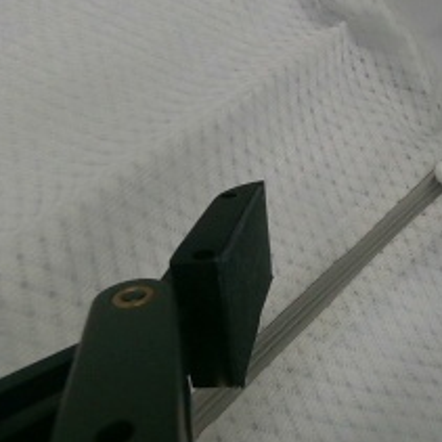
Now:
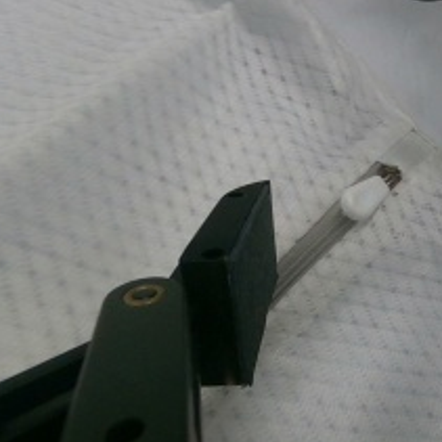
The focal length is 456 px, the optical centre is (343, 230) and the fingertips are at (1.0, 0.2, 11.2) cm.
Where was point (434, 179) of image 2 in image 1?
out of view
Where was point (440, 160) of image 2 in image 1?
out of view
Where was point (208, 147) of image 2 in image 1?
[319, 139]
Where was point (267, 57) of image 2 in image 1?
[369, 65]
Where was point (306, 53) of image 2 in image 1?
[402, 61]
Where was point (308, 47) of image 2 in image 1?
[405, 56]
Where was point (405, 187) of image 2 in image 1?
out of view
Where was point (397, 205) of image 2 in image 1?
out of view
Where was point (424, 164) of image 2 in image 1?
out of view
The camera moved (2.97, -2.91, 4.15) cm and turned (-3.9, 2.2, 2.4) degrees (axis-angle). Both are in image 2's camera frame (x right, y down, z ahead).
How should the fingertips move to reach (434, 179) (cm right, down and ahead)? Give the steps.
Match in image 1: out of view, so can't triangulate
Depth: about 16.8 cm
Right of the camera = (x - centre x) * depth / focal length = (434 - 343) * 16.8 / 456 = 3.4 cm
Down from the camera = (y - centre y) * depth / focal length = (179 - 230) * 16.8 / 456 = -1.9 cm
From the fingertips = (right, down, depth) - fingertips = (3.4, -1.9, 16.8) - (1.0, 0.2, 11.2) = (2.4, -2.1, 5.6) cm
Between the fingers? no
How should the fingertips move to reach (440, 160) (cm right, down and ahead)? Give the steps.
Match in image 1: out of view, so can't triangulate
Depth: about 17.2 cm
Right of the camera = (x - centre x) * depth / focal length = (440 - 343) * 17.2 / 456 = 3.7 cm
Down from the camera = (y - centre y) * depth / focal length = (160 - 230) * 17.2 / 456 = -2.6 cm
From the fingertips = (right, down, depth) - fingertips = (3.7, -2.6, 17.2) - (1.0, 0.2, 11.2) = (2.7, -2.8, 6.0) cm
Between the fingers? no
